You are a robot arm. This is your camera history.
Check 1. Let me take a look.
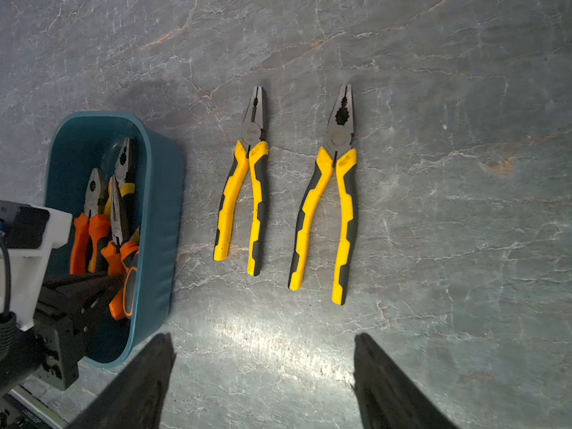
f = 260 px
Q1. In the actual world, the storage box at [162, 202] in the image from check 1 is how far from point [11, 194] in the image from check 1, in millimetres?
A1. About 392mm

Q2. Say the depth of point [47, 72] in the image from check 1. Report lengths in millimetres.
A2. About 379mm

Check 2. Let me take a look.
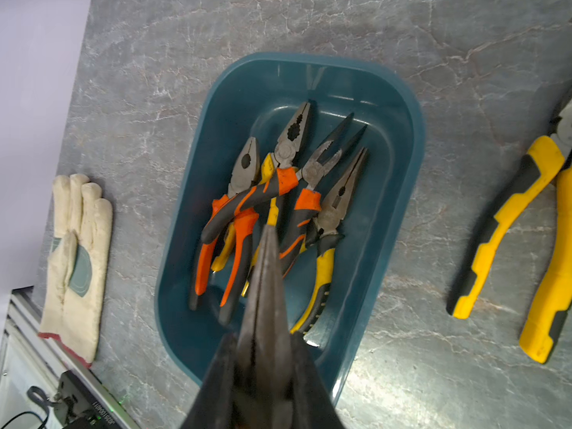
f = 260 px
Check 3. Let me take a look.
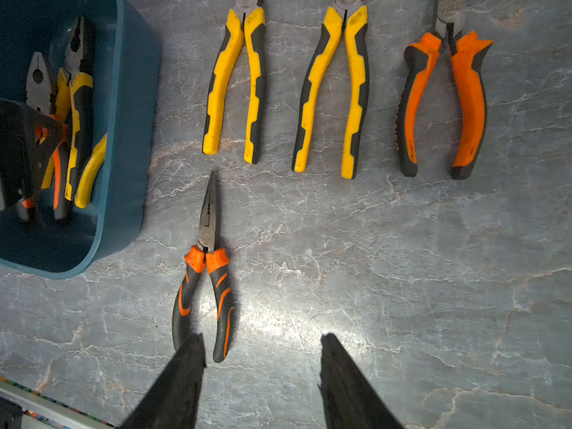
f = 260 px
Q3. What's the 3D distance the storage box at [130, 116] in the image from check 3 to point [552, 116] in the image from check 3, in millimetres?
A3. About 323mm

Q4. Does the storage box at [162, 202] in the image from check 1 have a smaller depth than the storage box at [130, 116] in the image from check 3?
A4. No

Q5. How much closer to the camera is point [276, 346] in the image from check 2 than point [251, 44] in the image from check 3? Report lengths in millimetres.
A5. 137mm

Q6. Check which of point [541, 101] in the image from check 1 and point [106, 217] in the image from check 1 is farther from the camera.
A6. Point [106, 217] in the image from check 1

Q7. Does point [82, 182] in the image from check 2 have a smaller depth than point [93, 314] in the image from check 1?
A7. No

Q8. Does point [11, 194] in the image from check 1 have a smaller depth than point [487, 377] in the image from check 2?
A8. No

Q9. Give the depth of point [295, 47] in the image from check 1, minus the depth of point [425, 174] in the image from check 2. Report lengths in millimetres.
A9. 46mm

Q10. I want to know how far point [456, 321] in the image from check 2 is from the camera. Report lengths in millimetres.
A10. About 205mm

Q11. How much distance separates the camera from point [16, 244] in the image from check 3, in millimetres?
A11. About 232mm

